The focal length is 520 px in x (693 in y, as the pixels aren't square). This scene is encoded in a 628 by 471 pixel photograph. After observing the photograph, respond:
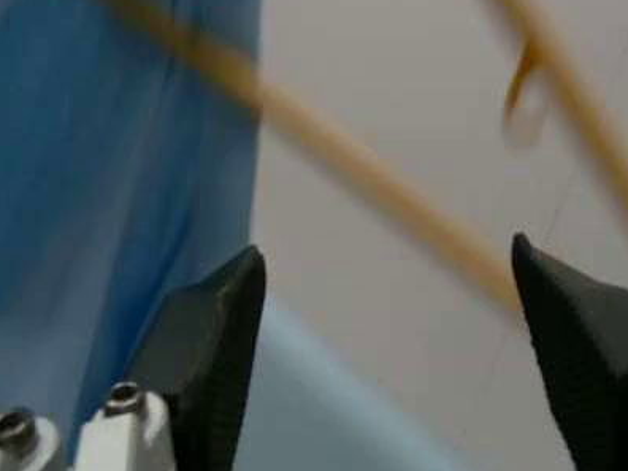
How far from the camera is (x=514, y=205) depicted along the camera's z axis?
65.5 cm

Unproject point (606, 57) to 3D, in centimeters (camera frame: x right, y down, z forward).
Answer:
(36.6, -16.6, 63.1)

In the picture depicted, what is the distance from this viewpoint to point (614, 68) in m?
0.624

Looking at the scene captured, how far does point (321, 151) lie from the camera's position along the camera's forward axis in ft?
2.722

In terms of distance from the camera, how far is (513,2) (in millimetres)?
701

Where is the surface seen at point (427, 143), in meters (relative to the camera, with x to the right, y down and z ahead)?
(0.163, -0.097, 0.734)

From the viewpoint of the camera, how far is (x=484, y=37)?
2.348 ft

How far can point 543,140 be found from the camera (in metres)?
0.651

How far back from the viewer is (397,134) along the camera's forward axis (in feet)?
2.502

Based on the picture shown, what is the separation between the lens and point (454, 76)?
2.395 feet

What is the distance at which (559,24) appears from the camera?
0.668 m
